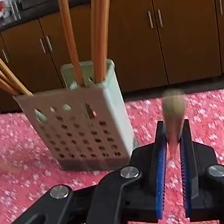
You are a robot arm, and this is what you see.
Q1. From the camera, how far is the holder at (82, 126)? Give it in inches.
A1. Approx. 11.1 inches

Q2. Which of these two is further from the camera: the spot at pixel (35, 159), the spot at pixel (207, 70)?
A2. The spot at pixel (207, 70)

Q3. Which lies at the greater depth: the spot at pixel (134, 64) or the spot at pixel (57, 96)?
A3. The spot at pixel (134, 64)

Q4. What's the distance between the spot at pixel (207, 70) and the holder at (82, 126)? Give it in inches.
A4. Approx. 52.6 inches

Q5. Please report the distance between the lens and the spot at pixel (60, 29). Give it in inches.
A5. Approx. 54.4 inches

